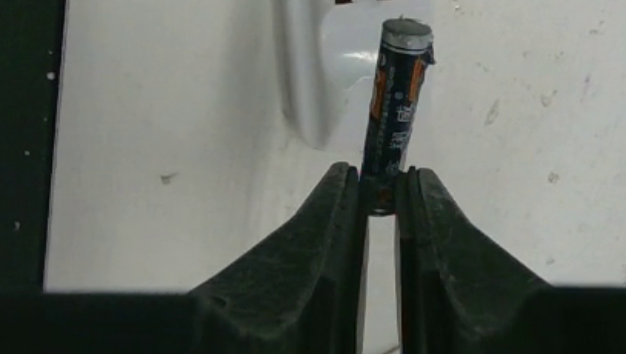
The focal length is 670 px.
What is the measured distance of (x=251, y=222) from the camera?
0.867 feet

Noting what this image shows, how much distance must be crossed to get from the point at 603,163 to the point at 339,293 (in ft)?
0.720

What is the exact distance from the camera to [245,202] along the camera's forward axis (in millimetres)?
260

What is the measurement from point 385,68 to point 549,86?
0.497 ft

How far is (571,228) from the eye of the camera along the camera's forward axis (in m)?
0.292

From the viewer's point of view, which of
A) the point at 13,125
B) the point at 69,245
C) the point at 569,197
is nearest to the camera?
the point at 13,125

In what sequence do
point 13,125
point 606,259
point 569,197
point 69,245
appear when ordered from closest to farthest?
point 13,125
point 69,245
point 569,197
point 606,259

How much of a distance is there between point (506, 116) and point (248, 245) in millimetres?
114

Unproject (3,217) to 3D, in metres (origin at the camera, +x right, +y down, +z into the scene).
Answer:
(-0.106, 0.013, 0.248)

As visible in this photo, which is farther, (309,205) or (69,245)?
(69,245)

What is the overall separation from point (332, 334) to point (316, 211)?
0.029 metres

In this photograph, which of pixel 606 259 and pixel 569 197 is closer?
pixel 569 197

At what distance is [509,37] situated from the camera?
0.801 feet

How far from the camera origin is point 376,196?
0.471ft

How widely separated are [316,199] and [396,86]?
0.092 ft

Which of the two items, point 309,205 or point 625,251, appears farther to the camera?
point 625,251

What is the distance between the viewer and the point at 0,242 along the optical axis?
252 millimetres

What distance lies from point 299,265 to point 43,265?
19.4cm

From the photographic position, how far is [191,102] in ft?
0.781

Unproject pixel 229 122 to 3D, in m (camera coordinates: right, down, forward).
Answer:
(-0.029, -0.020, 0.244)

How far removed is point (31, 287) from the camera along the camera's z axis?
262 millimetres

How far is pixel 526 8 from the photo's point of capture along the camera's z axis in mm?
240

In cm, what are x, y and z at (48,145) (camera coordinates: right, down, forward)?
(-8.9, -1.1, 23.8)
